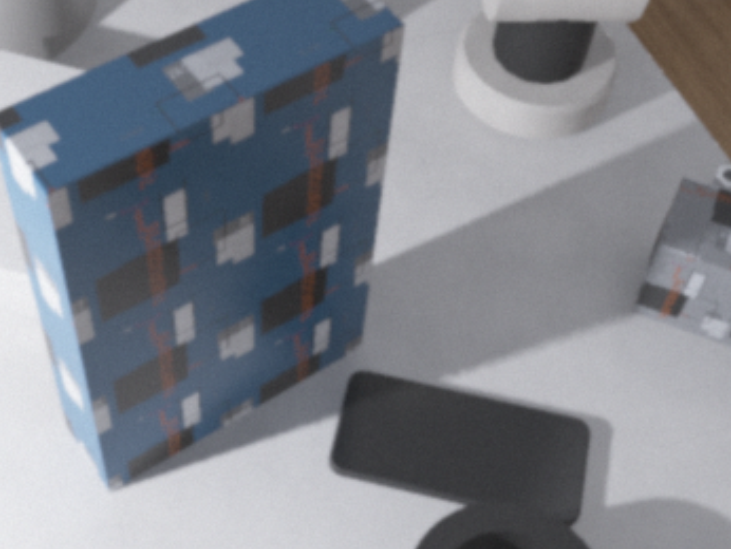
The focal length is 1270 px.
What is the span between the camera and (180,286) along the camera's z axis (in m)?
0.64

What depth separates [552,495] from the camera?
772 millimetres

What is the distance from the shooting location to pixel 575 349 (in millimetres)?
843

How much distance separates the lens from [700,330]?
33.50 inches

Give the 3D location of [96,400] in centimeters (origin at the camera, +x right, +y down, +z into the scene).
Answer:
(-14.4, 6.7, 66.9)

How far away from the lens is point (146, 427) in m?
0.73

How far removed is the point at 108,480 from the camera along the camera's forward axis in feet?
2.45

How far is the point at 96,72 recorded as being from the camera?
56.4cm

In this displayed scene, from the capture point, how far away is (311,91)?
0.59 meters

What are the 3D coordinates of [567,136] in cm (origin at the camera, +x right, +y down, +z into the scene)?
(14.9, -10.3, 95.1)

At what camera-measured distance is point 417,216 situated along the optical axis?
898 mm
